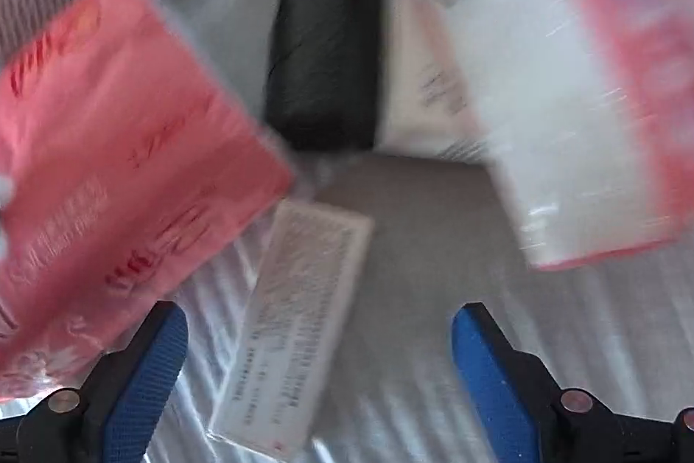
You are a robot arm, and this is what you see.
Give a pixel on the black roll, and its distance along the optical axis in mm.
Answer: column 320, row 0, 134 mm
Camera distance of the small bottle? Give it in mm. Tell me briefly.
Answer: I can't answer that: there isn't a small bottle in the photo.
